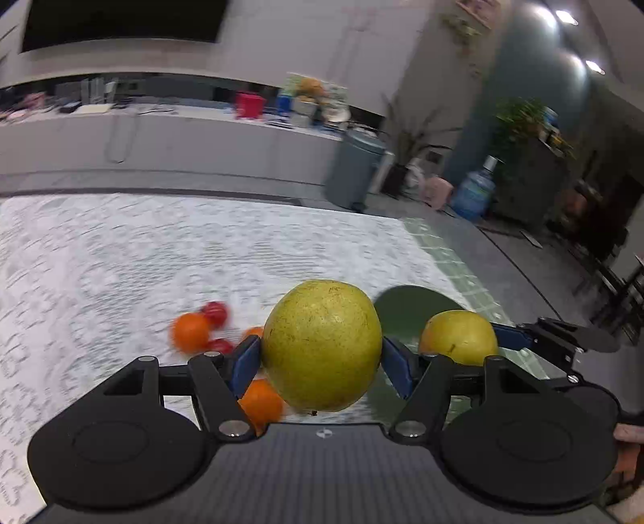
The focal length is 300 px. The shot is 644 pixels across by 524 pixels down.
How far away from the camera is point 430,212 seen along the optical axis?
211.6 cm

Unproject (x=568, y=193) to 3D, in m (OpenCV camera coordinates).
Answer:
(3.802, -1.169, 3.379)

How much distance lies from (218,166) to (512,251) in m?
2.341

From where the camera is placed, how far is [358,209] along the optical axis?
168.0 cm

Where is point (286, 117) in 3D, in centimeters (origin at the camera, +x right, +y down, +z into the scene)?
(-21.5, -89.9, 161.0)

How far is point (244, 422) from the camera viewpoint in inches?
2.41

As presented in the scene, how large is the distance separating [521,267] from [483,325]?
2.319 m

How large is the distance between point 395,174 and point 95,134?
187.1 centimetres

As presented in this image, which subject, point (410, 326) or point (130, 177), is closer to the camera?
point (410, 326)

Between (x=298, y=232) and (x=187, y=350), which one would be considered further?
(x=298, y=232)

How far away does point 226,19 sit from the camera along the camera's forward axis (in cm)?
110.7

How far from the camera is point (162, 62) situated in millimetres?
1150

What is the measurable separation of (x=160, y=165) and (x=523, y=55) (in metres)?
2.949

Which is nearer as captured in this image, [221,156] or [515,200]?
[221,156]

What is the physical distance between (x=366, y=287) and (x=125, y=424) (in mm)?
445

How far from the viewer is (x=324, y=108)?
1630 mm

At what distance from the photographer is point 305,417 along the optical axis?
283 mm

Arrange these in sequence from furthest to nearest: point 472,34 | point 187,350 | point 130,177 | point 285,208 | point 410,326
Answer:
point 472,34, point 130,177, point 285,208, point 410,326, point 187,350

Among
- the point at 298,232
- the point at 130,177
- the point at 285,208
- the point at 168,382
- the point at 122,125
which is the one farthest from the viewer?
the point at 130,177

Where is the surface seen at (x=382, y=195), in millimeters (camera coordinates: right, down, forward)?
(414, -515, 2027)

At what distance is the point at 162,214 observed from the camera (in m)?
0.454

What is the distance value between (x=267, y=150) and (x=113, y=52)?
3.596 ft

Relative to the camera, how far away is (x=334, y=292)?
0.141 meters
